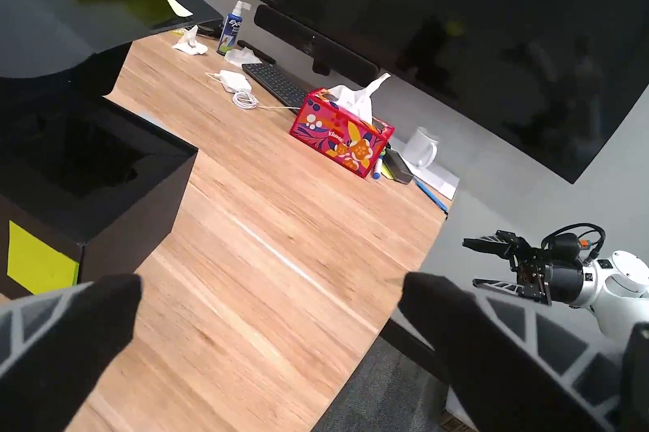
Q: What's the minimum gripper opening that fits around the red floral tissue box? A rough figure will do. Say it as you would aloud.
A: One hundred twenty-two millimetres.
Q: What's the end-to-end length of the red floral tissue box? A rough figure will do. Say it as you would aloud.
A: Two hundred twenty-seven millimetres.
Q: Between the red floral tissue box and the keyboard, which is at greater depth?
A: The keyboard.
